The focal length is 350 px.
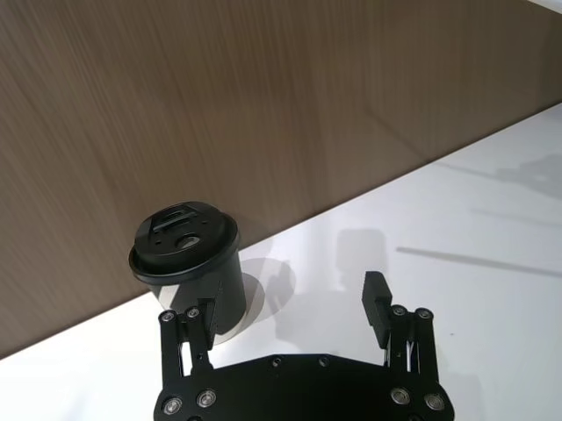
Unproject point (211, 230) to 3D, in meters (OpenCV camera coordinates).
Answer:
(-0.052, 0.014, 0.262)

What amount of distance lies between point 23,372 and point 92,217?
15.4 centimetres

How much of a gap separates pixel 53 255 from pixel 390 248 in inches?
13.15

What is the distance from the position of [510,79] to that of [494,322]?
44.3 cm

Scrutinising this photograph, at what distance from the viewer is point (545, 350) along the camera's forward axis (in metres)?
0.24

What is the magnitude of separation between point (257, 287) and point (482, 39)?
454mm

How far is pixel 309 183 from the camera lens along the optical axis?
1.412 feet

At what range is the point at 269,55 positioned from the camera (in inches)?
13.61

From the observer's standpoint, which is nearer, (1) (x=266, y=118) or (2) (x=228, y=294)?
(2) (x=228, y=294)

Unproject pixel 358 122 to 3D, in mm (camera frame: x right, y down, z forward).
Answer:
(98, -112, 430)

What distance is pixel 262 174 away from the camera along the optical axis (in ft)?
1.29

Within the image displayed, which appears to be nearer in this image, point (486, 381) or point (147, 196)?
point (486, 381)

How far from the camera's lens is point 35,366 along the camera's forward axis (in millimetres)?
317

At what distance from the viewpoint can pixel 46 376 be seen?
0.997ft

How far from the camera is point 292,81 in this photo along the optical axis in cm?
36.8

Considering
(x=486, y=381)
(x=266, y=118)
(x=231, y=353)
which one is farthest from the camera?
(x=266, y=118)

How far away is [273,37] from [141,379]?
33.4 cm

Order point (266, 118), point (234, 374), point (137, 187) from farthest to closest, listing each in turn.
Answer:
point (266, 118), point (137, 187), point (234, 374)

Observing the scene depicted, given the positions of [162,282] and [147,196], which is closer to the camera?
[162,282]

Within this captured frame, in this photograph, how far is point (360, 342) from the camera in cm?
27.4

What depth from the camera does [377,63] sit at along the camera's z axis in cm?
40.9

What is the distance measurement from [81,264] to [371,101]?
1.225ft

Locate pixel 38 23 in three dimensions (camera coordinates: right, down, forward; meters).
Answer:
(-0.180, -0.141, 0.255)
